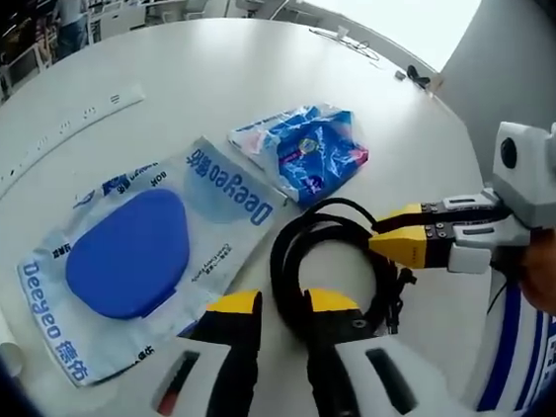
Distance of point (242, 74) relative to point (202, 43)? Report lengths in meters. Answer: Around 0.207 m.
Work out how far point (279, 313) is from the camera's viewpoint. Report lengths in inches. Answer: Estimated at 5.0 in.
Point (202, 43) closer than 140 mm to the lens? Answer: no
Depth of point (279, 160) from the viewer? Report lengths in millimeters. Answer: Approximately 172 mm.
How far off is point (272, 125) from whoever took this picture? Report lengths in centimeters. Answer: 21.8 cm from the camera.
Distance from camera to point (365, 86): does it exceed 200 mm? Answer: yes
